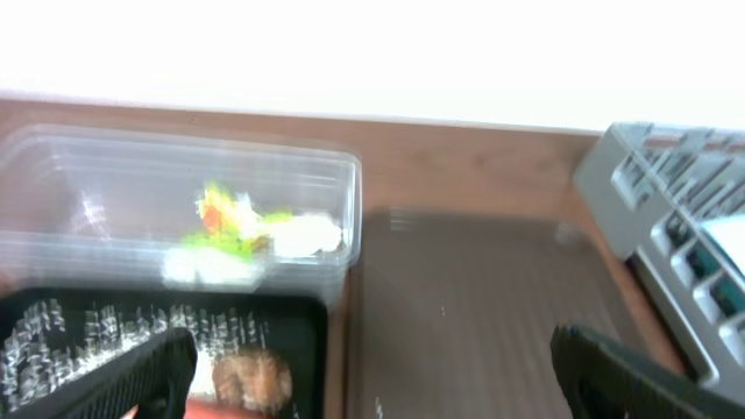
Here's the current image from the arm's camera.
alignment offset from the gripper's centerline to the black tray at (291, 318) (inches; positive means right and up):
(-3.1, -7.0)
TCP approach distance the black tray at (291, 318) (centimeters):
20.6
